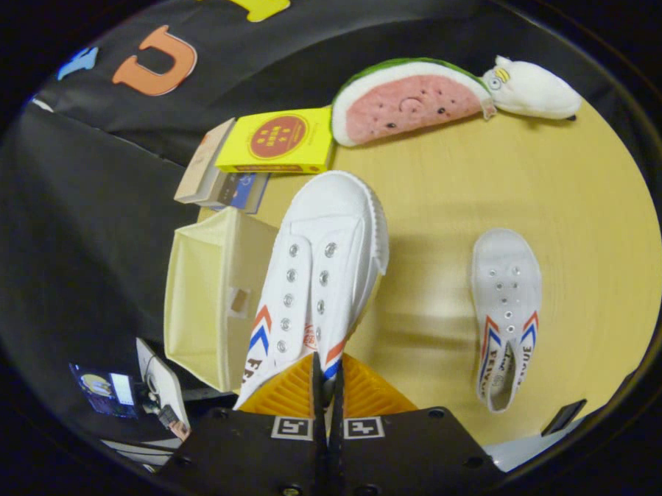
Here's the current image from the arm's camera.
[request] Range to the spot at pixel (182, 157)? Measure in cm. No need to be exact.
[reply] 78 cm.
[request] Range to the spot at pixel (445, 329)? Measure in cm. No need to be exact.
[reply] 25 cm.
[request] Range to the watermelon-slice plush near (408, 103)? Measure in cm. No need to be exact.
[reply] 28 cm.
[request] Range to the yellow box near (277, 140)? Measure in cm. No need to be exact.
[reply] 44 cm.
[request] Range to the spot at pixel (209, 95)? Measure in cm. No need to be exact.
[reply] 49 cm.
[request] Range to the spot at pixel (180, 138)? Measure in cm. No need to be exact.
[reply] 67 cm.
